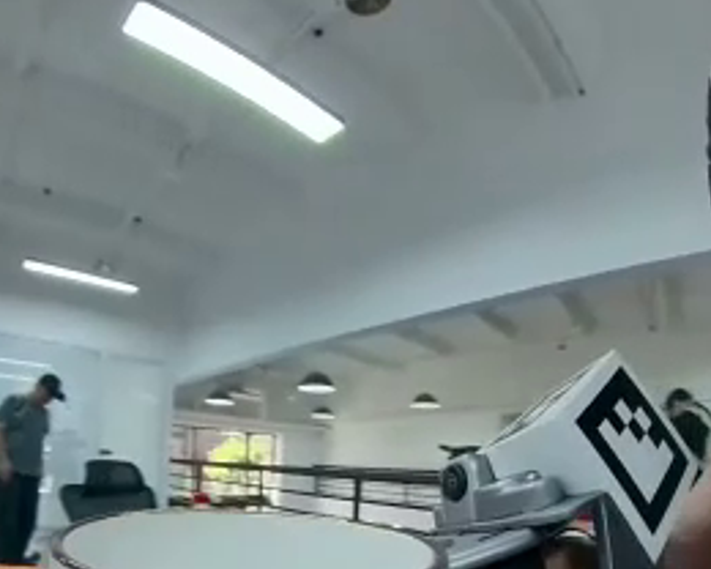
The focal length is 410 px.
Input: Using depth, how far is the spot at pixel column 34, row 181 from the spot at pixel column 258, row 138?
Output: 2.44 meters.
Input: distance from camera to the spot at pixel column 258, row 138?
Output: 3.57 meters.
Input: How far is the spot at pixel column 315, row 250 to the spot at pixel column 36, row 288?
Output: 3.56 meters.
